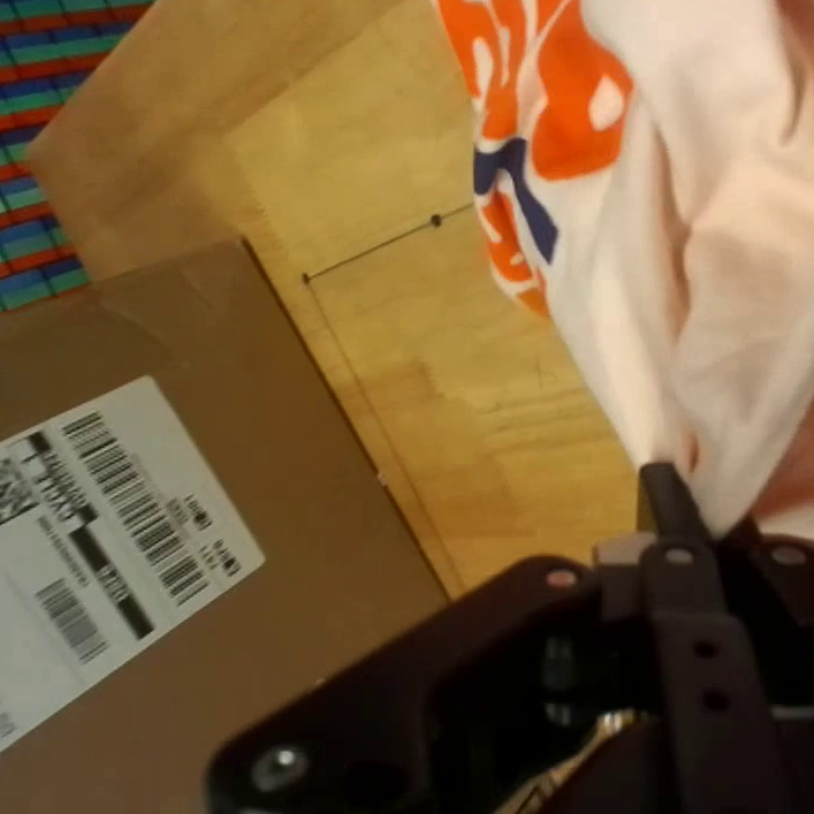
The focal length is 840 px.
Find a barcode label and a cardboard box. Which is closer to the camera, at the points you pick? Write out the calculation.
Barcode label: at (75, 625), depth ≈ 34.2 cm
Cardboard box: at (183, 322), depth ≈ 41.1 cm
Compare the depths: 34.2 < 41.1
Answer: barcode label
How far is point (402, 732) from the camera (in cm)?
9.0
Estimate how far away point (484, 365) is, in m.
0.38
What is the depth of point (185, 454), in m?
0.39
